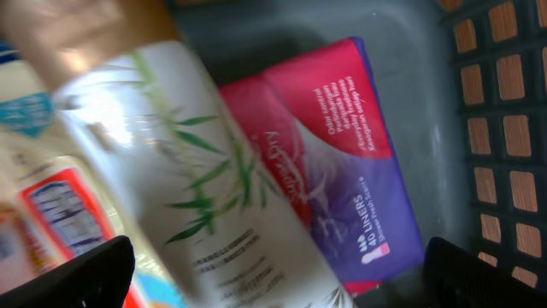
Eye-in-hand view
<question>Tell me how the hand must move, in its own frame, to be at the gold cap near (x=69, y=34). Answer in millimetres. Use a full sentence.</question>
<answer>Shift 57 millimetres to the left, 69 millimetres up and 14 millimetres forward.</answer>
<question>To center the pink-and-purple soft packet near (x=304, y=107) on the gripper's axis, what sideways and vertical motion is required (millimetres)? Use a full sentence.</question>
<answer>The gripper should go 14 millimetres to the right and 36 millimetres up.</answer>
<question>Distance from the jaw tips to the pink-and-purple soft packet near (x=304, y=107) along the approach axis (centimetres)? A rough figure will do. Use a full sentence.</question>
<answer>For the fingertips to be even with the pink-and-purple soft packet near (x=304, y=107), the arm must advance 5 centimetres.</answer>
